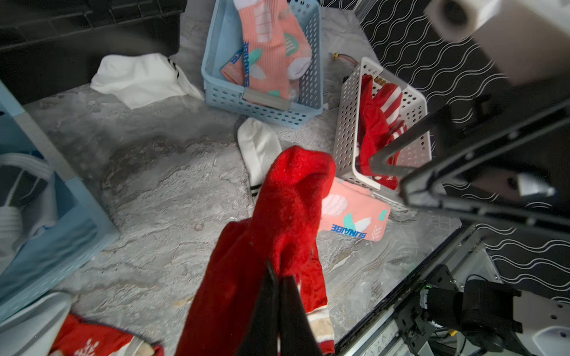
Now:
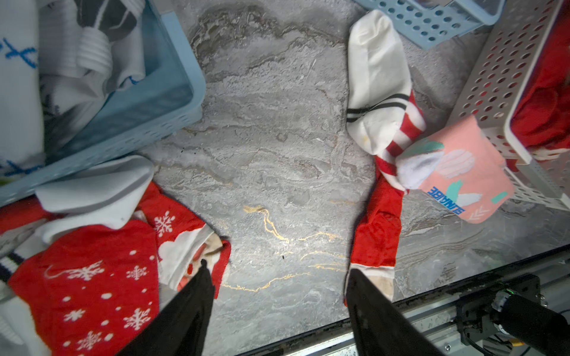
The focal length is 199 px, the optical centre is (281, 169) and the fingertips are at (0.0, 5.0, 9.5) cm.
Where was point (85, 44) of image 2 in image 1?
out of view
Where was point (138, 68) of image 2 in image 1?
[49, 218]
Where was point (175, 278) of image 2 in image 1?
out of view
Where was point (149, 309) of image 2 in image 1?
out of view
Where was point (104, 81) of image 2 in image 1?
[14, 241]
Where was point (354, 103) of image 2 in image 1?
[253, 181]
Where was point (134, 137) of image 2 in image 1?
[46, 280]
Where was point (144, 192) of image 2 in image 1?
[60, 328]
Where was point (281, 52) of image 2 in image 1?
[186, 162]
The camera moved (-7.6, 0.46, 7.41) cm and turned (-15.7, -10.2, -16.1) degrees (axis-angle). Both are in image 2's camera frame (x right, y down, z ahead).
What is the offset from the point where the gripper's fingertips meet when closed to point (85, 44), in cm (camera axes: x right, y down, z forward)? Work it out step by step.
Same point in image 1: out of view, so can't triangulate
Depth ≈ 14.3 cm
Right of the camera ≈ -14.1 cm
Down from the camera ≈ -8.4 cm
Offset = (right, down, depth) - fingertips = (-14.1, -8.4, 14.3) - (0.0, 5.0, 9.5) = (-14.1, -13.4, 4.8) cm
Between the fingers? no
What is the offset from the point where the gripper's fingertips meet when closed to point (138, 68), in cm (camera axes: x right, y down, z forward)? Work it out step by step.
Same point in image 1: (49, 218)
Lens distortion: small, but non-square pixels can throw off triangulation
Depth ≈ 17.9 cm
Right of the camera ≈ -12.8 cm
Down from the camera ≈ -8.5 cm
Offset = (right, down, depth) - fingertips = (-12.8, -8.5, 17.9) - (0.0, 5.0, 9.5) = (-12.8, -13.5, 8.4) cm
Between the fingers? no
